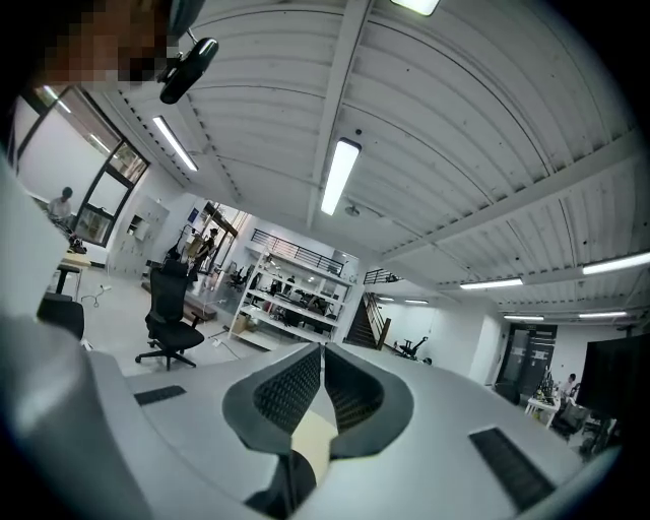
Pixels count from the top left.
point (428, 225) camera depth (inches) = 82.3
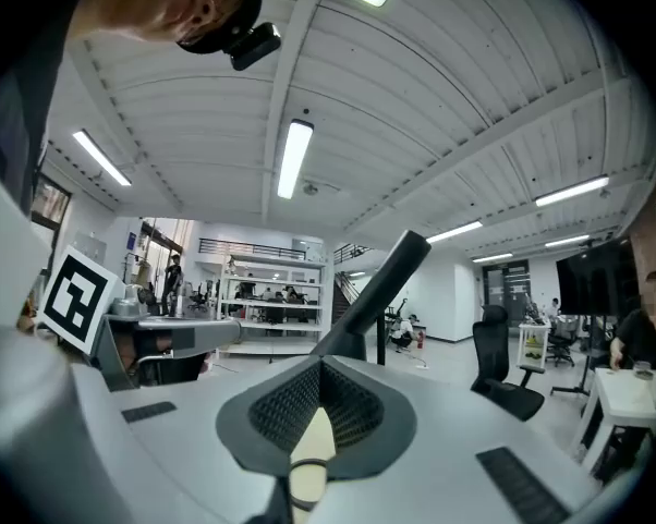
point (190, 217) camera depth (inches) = 116.2
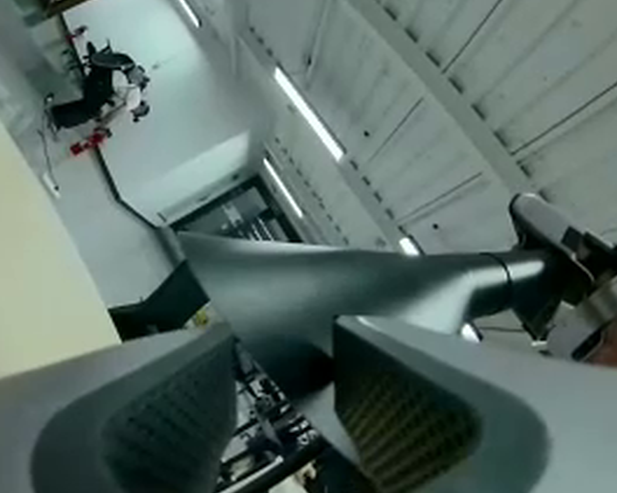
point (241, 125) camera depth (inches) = 193.3
